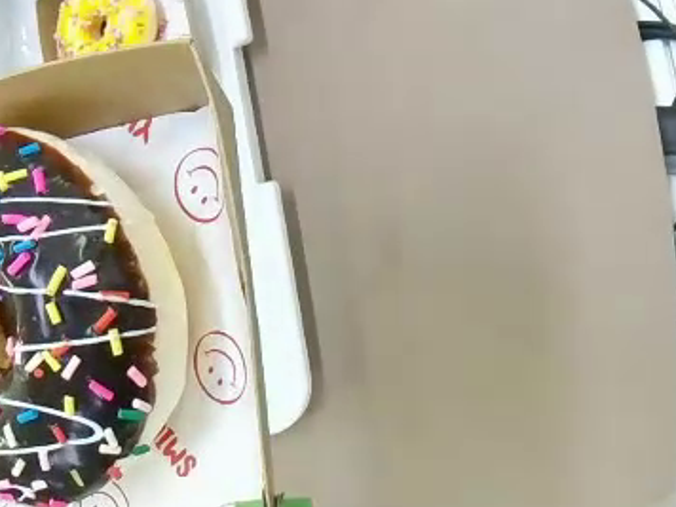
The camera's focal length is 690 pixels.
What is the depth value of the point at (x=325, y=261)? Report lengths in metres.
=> Depth: 0.485 m.
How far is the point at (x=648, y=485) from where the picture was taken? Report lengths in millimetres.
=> Estimated at 414 mm.
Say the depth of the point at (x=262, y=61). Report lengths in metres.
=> About 0.484 m.
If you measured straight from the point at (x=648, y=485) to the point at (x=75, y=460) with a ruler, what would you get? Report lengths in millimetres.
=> approx 392 mm
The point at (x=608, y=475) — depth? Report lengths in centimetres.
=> Somewhere near 42.5 cm.
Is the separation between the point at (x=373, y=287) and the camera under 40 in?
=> Yes
